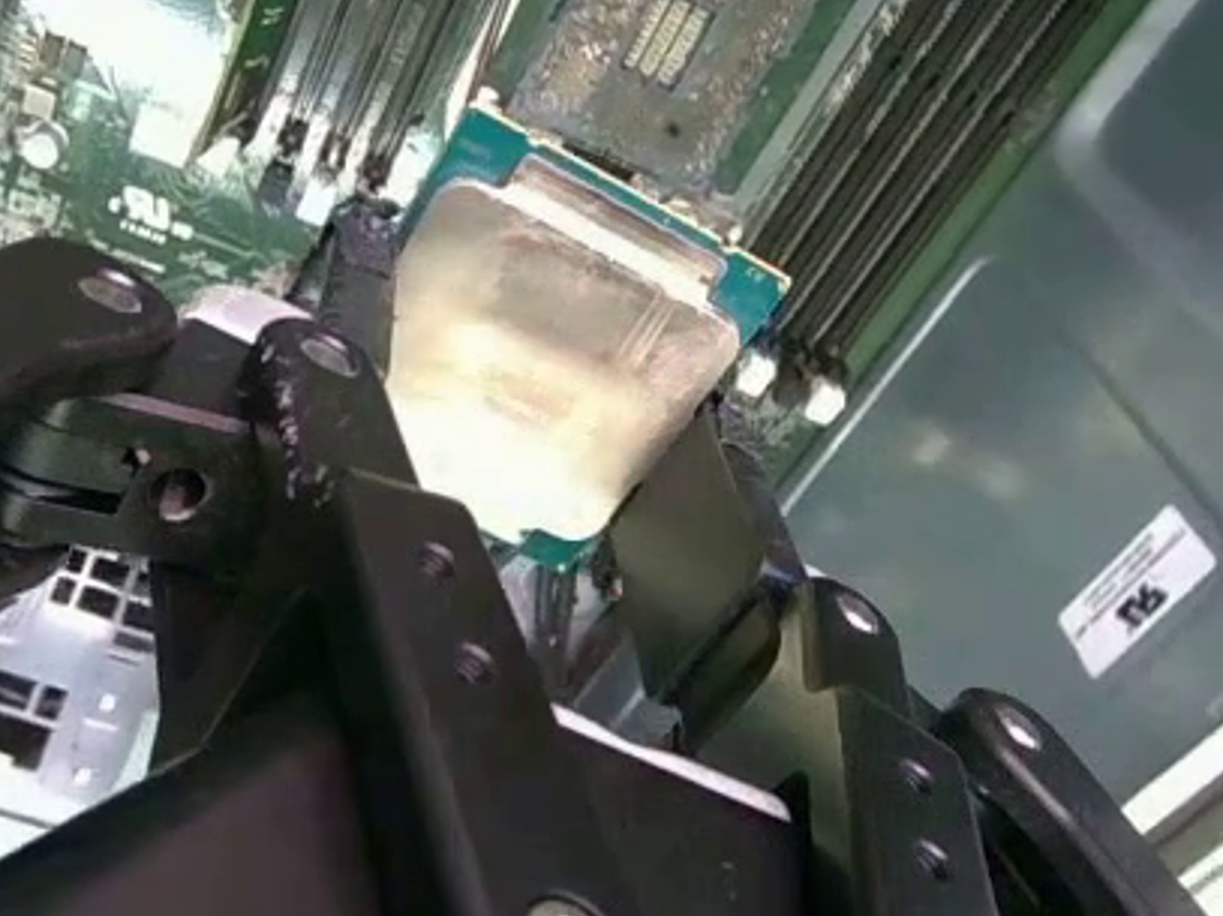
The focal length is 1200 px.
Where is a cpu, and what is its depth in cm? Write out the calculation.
Pixel: (551, 355)
Endpoints: (394, 266), (679, 428)
Size in pixels = sqrt((679 - 394)^2 + (428 - 266)^2) = 328 px
True size: about 4.1 cm
Depth = focal length * true size / size in pixels = 1200 * 4.1 / 328 = 15.0 cm
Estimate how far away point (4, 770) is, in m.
0.29
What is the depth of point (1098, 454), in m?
0.23
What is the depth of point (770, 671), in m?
0.11
